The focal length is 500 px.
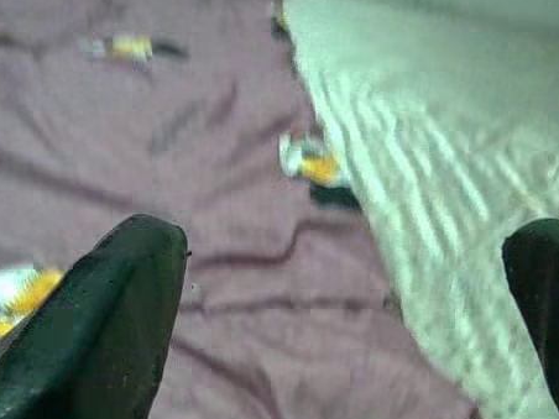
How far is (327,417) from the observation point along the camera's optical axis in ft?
0.79

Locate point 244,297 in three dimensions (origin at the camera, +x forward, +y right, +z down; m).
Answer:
(0.312, -0.021, 0.054)

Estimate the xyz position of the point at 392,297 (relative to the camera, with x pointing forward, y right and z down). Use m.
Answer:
(0.347, 0.079, 0.062)

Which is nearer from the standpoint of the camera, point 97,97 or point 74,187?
point 74,187

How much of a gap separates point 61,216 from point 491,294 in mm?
344

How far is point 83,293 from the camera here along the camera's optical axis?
2.64 inches

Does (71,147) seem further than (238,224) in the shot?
Yes

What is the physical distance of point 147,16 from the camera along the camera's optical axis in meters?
0.80

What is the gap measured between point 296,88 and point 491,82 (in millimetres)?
487

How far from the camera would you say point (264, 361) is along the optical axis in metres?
0.26

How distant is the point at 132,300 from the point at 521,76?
3.593 feet

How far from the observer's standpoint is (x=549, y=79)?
1.02m

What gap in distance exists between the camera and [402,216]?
49.1 cm

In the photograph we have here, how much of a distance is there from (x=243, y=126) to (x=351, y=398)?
1.121 ft

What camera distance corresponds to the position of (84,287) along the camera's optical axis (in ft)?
0.22

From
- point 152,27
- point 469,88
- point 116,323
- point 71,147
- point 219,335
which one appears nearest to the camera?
point 116,323

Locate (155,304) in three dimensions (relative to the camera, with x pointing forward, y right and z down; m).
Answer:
(0.085, -0.021, 0.016)

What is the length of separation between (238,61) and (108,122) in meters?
0.25

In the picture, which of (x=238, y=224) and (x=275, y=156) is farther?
(x=275, y=156)

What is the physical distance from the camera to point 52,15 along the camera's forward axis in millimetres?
747

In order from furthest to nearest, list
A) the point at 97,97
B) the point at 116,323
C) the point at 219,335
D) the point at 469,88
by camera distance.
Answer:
1. the point at 469,88
2. the point at 97,97
3. the point at 219,335
4. the point at 116,323

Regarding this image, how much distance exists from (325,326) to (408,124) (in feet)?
1.48

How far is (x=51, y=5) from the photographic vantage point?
78.2 cm
